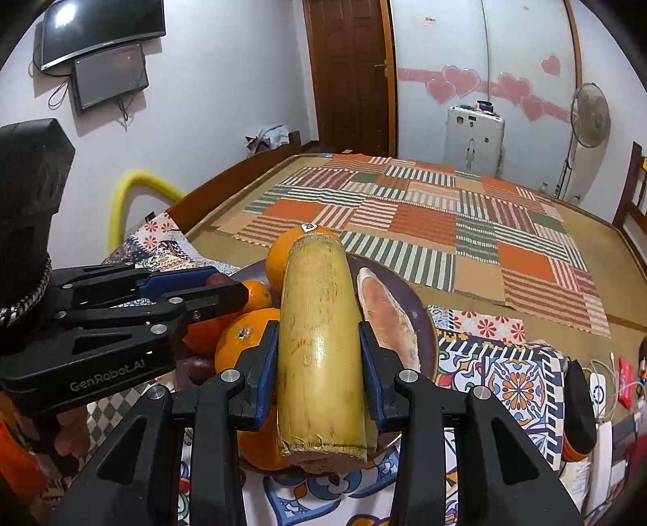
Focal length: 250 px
**Question:** What's the distance to pixel [453, 399] from the camera position?
A. 0.7cm B. 1.5cm C. 3.1cm D. 6.6cm
**Answer:** D

**Question:** Tell me how far into the scene the plate seen at [429, 323] sits, measured from the camera.
A. 16.3cm B. 28.1cm
**Answer:** A

**Question:** distance from the plate seen at [429, 323] to pixel [453, 399]?
A. 45.9cm B. 96.7cm C. 21.8cm D. 10.4cm
**Answer:** D

**Question:** Say the depth of the long yellow fruit seen at [320, 336].
A. 9.0cm B. 15.6cm C. 5.2cm D. 27.1cm
**Answer:** A

